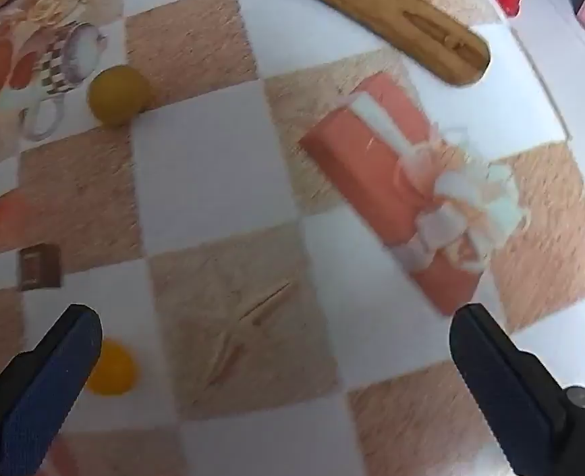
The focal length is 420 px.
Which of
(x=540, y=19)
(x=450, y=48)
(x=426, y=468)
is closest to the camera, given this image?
(x=426, y=468)

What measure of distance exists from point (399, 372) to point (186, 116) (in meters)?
0.14

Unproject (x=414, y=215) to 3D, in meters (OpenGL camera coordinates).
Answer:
(0.046, 0.008, -0.153)

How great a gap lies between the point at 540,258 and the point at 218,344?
127 mm

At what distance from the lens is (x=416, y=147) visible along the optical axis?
159mm

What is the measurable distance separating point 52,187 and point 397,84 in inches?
6.36

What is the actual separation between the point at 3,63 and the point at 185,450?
0.755ft

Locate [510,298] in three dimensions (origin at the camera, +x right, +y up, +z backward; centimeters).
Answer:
(8.2, -2.4, -14.1)

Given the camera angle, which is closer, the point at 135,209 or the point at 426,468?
the point at 426,468

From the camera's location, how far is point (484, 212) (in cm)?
15.0

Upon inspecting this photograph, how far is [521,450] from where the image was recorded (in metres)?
0.07

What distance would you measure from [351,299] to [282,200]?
4.6cm

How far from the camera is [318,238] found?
15.5 centimetres

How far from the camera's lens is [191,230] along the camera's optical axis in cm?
15.9

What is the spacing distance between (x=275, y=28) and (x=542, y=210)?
145 mm

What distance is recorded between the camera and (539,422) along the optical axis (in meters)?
0.06

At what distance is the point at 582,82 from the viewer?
0.78 metres

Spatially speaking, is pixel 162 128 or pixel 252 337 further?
pixel 162 128

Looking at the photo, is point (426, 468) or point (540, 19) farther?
point (540, 19)

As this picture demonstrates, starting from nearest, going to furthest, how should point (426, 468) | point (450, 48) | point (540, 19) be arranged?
point (426, 468)
point (450, 48)
point (540, 19)

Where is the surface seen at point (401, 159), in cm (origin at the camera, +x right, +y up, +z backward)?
(4.3, 3.1, -15.9)

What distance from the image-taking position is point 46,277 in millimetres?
156

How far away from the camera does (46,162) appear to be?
6.66 inches
